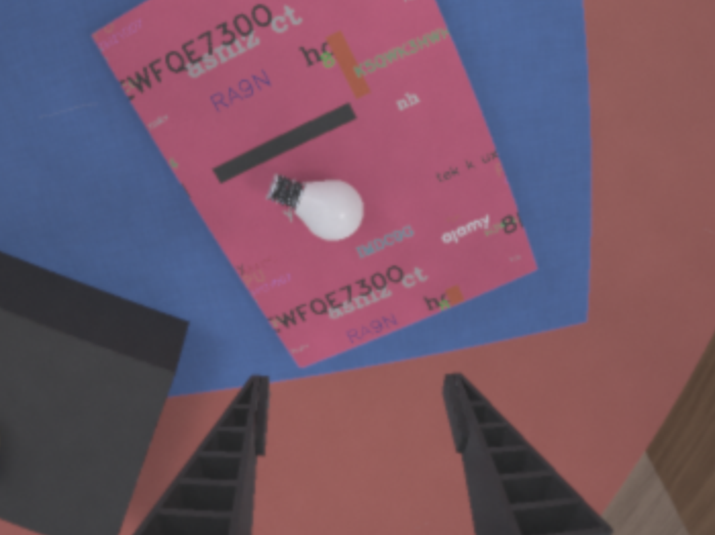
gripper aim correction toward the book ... Left: 0.009 metres, up: 0.050 metres
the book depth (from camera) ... 0.231 metres
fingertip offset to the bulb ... Left: 0.010 metres, up: 0.015 metres, forward: 0.085 metres
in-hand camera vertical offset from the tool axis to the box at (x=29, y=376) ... Down: 0.068 metres
